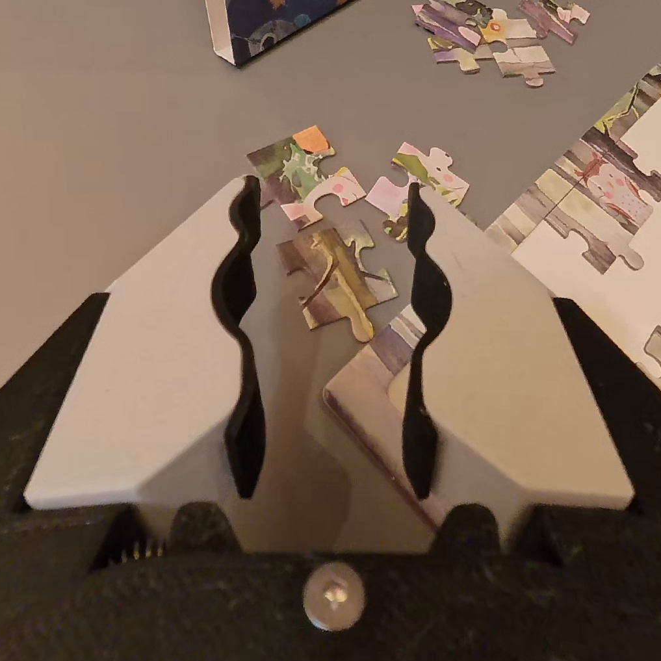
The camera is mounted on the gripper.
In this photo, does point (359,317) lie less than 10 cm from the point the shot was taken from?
No.

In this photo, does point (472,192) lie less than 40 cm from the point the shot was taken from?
Yes.

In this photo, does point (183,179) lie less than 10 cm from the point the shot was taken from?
No.

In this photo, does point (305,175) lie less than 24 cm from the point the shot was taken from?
Yes.

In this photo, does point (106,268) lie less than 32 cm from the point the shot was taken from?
Yes.

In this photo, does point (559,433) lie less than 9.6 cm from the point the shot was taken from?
Yes.

